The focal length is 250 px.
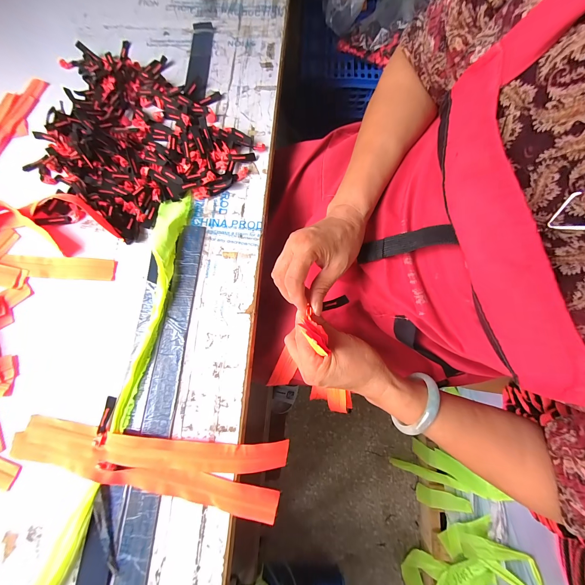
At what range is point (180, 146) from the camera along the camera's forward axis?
0.396 meters

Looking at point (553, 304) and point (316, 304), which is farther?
point (316, 304)

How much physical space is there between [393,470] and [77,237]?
121.6 cm

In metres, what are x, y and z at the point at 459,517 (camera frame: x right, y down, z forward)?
(0.551, 0.744, 0.813)

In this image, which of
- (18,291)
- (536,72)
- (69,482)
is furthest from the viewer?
(18,291)

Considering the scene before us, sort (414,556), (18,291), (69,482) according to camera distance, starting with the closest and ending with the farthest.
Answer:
(69,482) < (18,291) < (414,556)

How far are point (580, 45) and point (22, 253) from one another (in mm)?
624

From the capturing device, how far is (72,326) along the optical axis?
0.360m

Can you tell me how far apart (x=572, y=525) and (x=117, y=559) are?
1.578 ft

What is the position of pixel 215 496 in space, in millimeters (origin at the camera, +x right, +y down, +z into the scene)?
(-95, 252, 304)

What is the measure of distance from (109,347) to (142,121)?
370 mm

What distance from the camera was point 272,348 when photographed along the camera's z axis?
0.392 metres

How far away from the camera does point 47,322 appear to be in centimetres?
36.0

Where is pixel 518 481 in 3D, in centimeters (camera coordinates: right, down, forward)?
(22.7, 18.9, 24.7)

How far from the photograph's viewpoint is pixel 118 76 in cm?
42.1

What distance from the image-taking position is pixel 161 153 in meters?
0.394

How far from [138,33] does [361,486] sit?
4.714ft

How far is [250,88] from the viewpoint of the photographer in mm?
433

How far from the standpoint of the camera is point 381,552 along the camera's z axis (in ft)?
2.899

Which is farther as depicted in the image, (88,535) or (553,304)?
(88,535)

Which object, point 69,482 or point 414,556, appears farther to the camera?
point 414,556

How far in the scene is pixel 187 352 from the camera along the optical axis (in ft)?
1.126

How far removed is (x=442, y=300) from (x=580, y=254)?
0.358 feet
